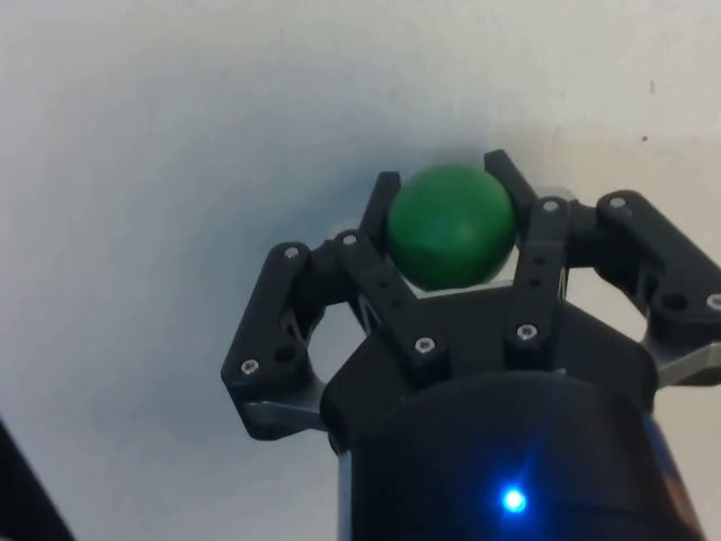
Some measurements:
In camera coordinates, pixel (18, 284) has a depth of 0.333 m.
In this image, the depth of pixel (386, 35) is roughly 0.248 m.
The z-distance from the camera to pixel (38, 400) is 0.387 m.
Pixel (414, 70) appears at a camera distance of 0.256 m.
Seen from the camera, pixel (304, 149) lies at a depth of 0.278 m.
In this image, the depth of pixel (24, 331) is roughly 0.353 m.
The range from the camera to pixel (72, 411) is 0.391 m.
